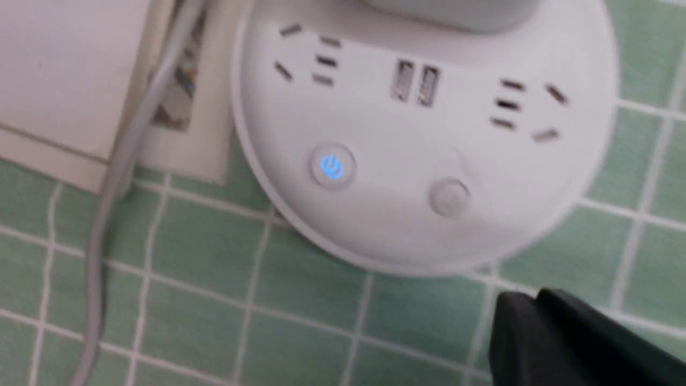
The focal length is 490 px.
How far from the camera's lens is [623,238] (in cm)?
19.4

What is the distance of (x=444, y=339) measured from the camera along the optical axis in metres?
0.203

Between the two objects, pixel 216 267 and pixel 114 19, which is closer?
pixel 114 19

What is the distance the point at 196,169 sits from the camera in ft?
0.674

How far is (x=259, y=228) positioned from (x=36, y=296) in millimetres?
112

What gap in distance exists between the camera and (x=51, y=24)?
0.567 feet

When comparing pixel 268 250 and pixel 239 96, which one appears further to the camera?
pixel 268 250

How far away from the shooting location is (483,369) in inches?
8.00

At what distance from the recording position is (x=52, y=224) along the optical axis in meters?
0.218

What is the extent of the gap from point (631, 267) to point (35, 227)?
255mm

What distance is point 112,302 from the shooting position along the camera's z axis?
220 millimetres

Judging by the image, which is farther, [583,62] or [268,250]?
[268,250]

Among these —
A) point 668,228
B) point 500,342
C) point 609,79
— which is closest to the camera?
point 500,342

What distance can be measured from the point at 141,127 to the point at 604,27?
0.162 metres

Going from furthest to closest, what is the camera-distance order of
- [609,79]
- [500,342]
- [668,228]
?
1. [668,228]
2. [609,79]
3. [500,342]

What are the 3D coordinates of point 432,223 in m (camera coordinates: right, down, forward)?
(0.028, 0.008, 0.172)

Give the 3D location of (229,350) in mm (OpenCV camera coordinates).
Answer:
(-55, 65, 215)

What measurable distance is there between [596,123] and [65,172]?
196mm

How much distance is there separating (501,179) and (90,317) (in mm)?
183

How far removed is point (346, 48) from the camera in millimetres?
169

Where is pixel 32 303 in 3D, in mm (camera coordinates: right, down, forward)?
(-148, 47, 225)

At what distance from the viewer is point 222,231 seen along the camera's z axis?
0.209 metres

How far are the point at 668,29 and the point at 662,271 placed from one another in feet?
0.306
